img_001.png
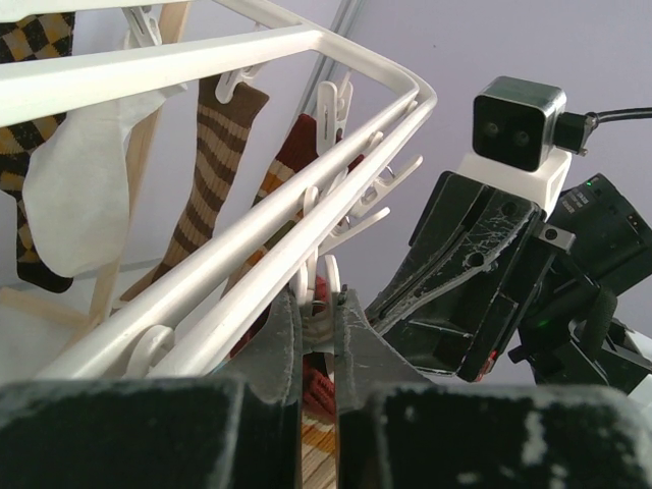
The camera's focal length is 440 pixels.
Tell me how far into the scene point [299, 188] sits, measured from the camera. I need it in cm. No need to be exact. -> about 15 centimeters
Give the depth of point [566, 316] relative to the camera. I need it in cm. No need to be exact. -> about 31 centimeters
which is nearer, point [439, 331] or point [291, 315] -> point [291, 315]
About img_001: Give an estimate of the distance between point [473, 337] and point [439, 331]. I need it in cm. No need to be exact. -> about 2 centimeters
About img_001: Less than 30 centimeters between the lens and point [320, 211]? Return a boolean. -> true
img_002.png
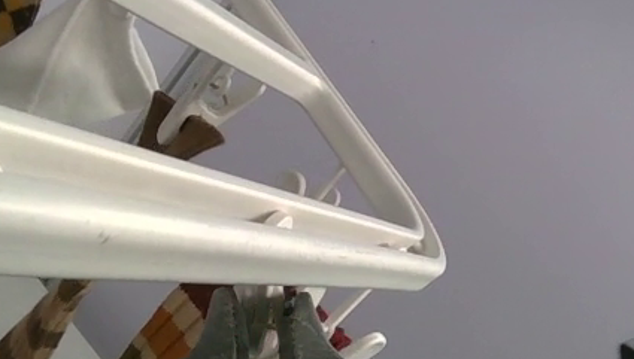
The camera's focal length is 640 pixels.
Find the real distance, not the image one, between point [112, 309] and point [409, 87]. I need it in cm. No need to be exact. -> about 51 centimeters
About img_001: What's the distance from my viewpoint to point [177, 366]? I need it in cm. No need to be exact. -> about 9 centimeters
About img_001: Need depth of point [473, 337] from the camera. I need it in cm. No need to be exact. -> about 23 centimeters
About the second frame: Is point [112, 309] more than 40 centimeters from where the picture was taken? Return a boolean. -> true
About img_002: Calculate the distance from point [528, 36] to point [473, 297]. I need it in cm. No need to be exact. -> about 31 centimeters
